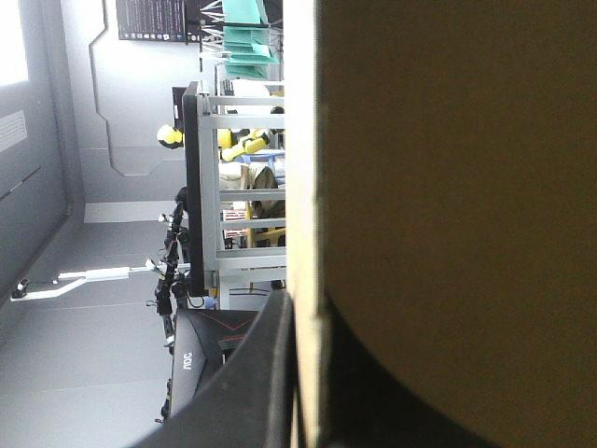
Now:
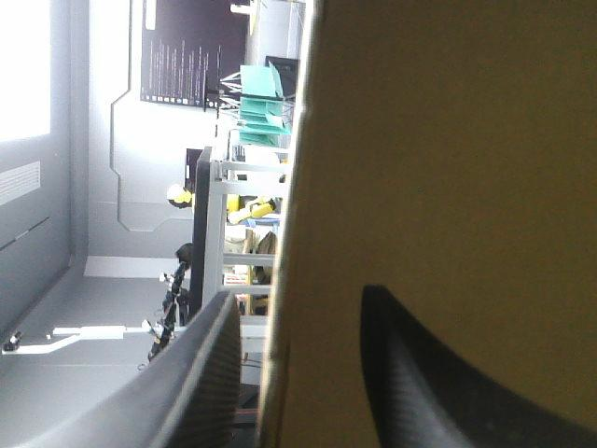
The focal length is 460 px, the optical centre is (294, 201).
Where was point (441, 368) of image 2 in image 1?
on the gripper
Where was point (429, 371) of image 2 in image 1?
on the gripper
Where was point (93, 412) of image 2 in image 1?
on the gripper
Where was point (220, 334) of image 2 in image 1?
on the gripper
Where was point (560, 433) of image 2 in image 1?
on the gripper
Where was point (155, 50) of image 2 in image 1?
out of view
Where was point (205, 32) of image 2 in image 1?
out of view
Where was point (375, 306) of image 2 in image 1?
on the gripper
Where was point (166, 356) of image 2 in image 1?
on the gripper
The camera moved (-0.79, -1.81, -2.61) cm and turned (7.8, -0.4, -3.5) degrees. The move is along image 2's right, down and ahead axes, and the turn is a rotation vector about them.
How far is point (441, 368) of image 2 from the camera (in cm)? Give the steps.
Match in image 1: it moves with the camera, so can't triangulate
Depth by eye ≈ 7.9 cm
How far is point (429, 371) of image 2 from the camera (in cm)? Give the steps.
Match in image 1: it moves with the camera, so can't triangulate
Depth by eye ≈ 7.8 cm
